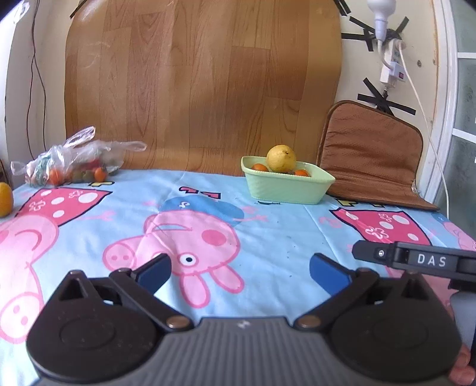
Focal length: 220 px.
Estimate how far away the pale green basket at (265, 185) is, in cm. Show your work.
Actual span ≈ 15.0 cm
Edge pixels: (245, 176), (329, 187)
Apparent span = √((329 - 245)² + (187 - 176)²) = 85 px
Distance from the camera = focal length × actual span / apparent span = 220 × 15.0 / 85 = 38.8 cm
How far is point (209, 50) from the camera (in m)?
0.424
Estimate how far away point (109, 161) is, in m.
0.431
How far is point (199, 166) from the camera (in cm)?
54.3
